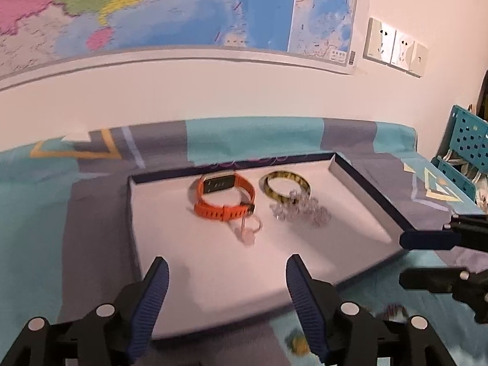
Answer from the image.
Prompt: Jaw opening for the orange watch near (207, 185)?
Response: The real width of the orange watch near (207, 185) is roughly 6.6 cm.

